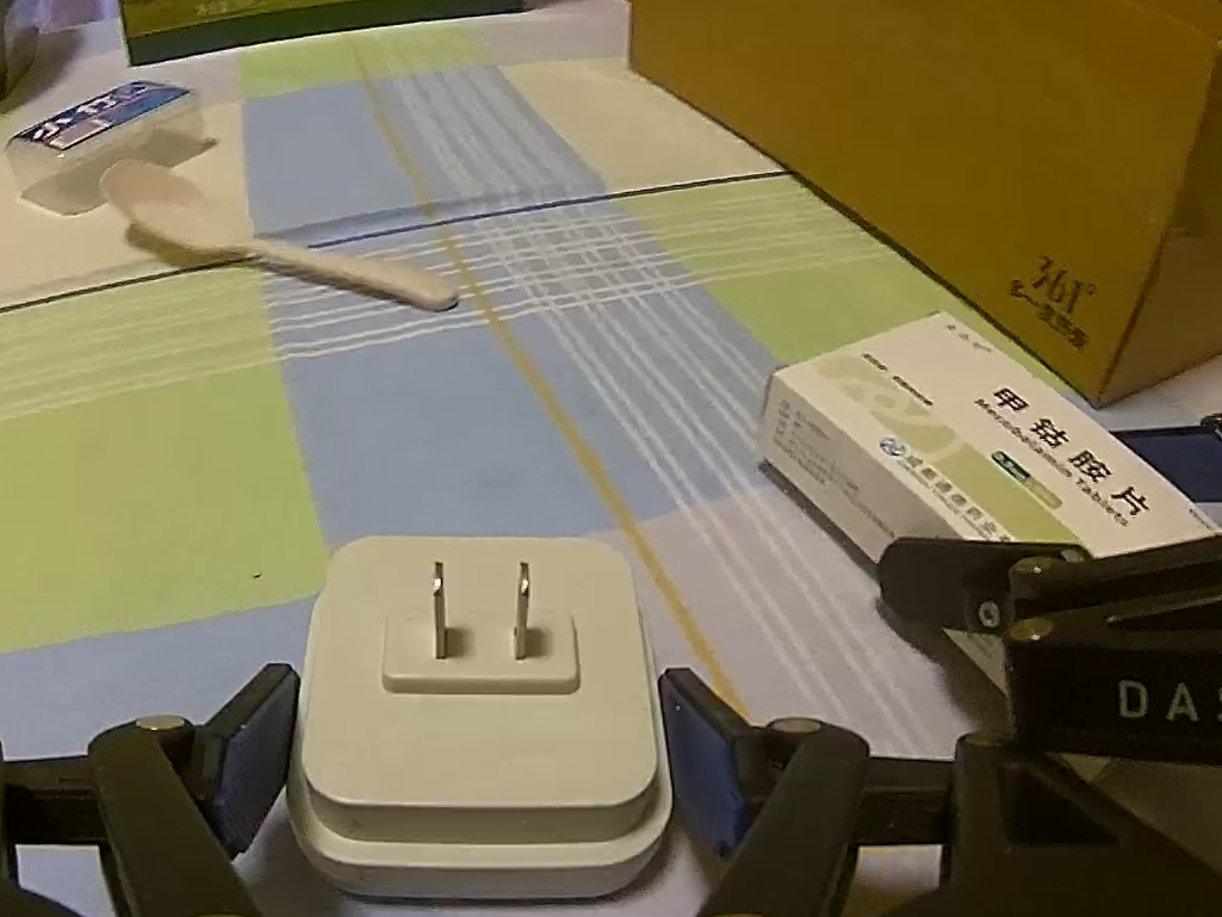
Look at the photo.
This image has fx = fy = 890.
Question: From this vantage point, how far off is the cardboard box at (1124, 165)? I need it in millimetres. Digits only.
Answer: 208

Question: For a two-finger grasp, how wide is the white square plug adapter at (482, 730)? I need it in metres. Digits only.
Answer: 0.056

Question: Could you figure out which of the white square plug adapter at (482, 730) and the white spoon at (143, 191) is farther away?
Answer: white spoon

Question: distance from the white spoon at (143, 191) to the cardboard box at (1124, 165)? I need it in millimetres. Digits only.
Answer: 352

